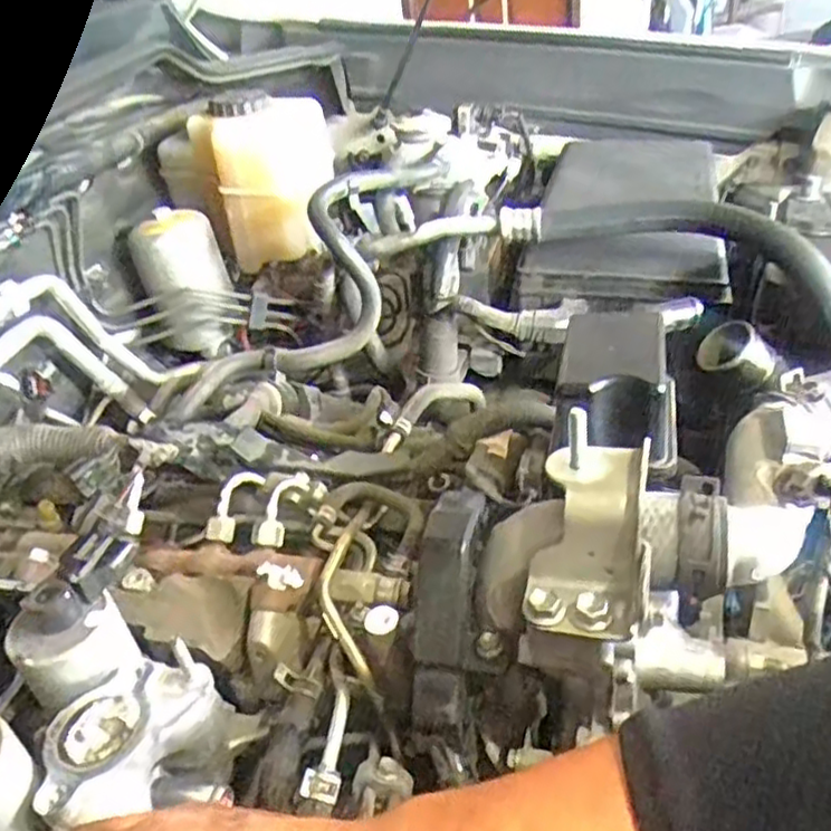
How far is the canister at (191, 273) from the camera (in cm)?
73.9
